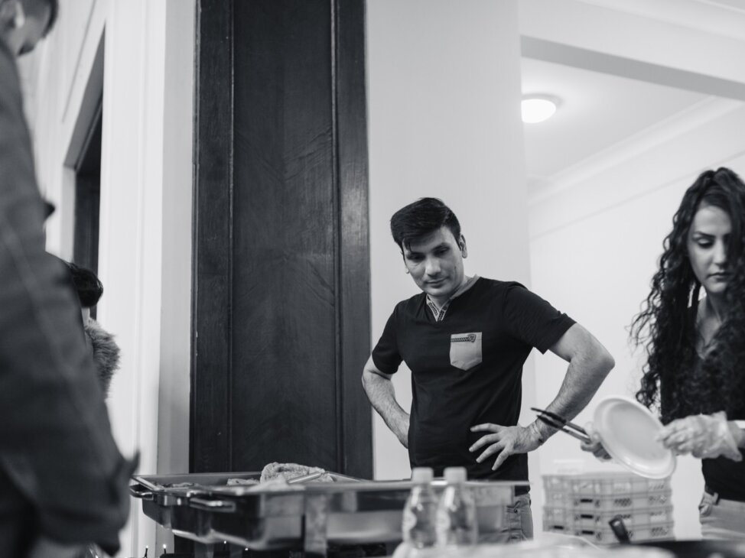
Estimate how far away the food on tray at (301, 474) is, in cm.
185.2
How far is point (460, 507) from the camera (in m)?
1.12
